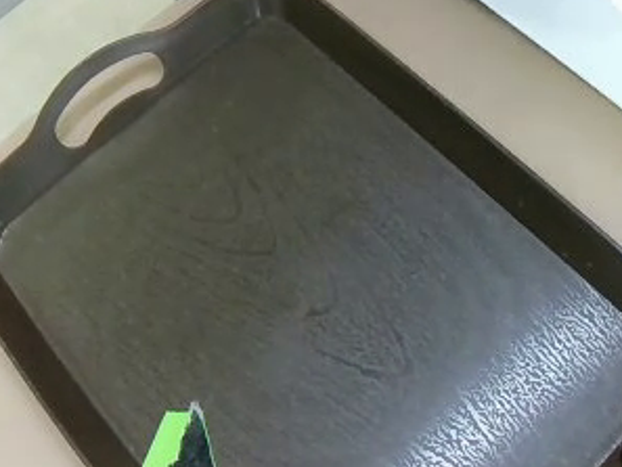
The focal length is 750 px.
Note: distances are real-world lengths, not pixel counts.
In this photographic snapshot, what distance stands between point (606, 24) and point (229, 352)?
0.314 m

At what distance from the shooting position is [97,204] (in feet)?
1.444

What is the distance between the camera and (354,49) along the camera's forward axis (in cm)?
45.0

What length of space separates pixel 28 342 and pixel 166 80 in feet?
0.596

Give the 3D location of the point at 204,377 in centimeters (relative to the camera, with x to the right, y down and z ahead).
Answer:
(-5.7, 7.6, 39.3)

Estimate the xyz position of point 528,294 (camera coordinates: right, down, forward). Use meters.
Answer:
(0.114, 0.033, 0.387)

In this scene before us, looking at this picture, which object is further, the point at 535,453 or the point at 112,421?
the point at 112,421

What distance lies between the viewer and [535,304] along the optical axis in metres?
0.384

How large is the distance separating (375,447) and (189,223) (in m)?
0.163

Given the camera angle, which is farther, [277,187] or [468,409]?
[277,187]

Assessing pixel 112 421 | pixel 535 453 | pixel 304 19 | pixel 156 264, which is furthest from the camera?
pixel 304 19

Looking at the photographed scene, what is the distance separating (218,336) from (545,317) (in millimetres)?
173

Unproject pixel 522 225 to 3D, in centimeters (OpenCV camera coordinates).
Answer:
(11.5, -0.4, 40.1)

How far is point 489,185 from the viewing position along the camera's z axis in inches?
16.18

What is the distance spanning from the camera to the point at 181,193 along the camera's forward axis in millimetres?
435

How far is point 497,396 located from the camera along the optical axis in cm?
37.0

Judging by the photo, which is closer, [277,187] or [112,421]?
[112,421]

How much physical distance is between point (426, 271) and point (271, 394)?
0.344 ft

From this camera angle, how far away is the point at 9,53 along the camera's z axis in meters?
1.658

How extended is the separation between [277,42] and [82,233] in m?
0.168

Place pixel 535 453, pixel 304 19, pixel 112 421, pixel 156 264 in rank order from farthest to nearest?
pixel 304 19 > pixel 156 264 > pixel 112 421 > pixel 535 453

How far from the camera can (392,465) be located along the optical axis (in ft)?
1.196

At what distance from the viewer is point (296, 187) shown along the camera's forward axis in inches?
16.84
